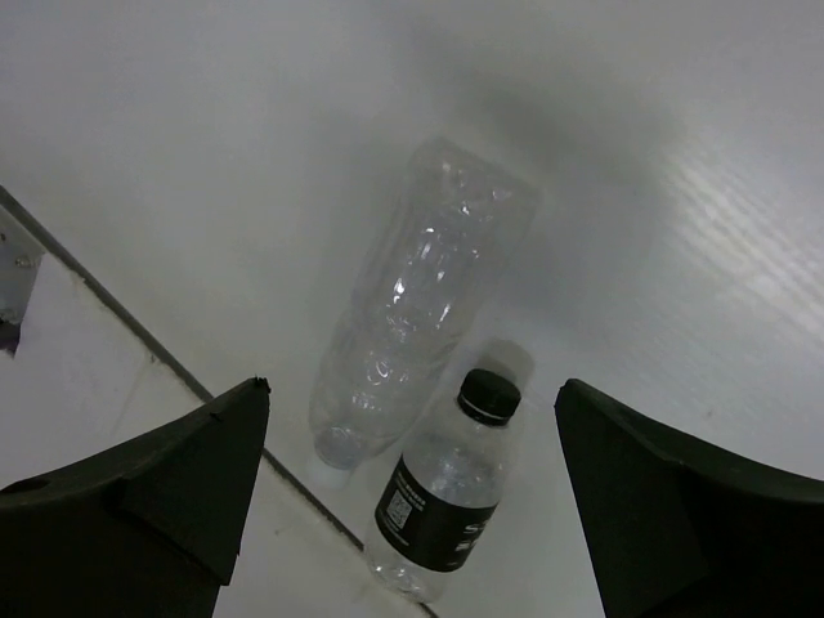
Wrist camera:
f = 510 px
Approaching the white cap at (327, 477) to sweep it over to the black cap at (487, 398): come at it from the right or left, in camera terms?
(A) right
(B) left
(B)
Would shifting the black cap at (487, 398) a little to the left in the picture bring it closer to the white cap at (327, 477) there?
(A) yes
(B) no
(A)
